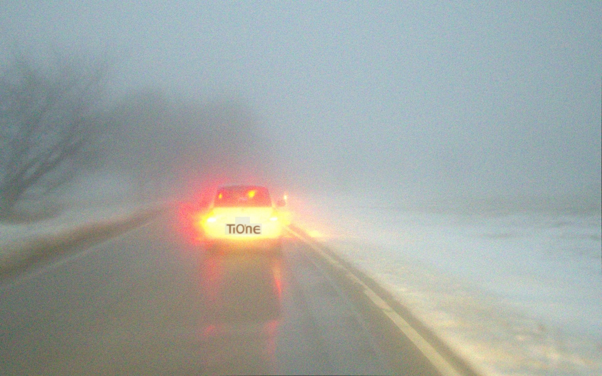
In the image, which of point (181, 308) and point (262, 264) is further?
point (262, 264)

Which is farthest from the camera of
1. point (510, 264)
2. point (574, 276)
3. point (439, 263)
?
point (510, 264)

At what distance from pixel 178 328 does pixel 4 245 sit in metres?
12.8

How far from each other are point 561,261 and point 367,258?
16.9 ft

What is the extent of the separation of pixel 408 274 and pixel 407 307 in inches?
166

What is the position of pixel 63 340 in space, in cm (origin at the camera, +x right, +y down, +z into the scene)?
(-220, 144, 1002)

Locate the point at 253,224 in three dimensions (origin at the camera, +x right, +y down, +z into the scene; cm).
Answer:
(-89, 77, 2089)

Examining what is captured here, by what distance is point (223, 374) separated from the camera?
8.20 metres

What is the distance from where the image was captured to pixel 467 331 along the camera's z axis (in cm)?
1046

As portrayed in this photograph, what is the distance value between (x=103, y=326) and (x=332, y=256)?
34.2ft

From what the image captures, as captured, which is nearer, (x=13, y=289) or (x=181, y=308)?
(x=181, y=308)

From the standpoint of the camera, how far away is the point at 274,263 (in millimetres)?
20747

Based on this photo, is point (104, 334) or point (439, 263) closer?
point (104, 334)

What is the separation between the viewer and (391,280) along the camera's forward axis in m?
15.4

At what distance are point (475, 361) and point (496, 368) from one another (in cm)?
37

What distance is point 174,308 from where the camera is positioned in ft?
41.2

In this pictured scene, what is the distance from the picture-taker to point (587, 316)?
12901 mm

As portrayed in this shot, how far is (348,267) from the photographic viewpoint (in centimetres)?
1810

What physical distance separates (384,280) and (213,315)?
462cm

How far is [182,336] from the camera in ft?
33.3

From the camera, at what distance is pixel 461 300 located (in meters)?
13.3

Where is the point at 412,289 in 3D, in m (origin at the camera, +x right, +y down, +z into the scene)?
(1.49, 1.37, 14.16)

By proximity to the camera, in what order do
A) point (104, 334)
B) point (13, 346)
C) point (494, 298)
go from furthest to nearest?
point (494, 298), point (104, 334), point (13, 346)
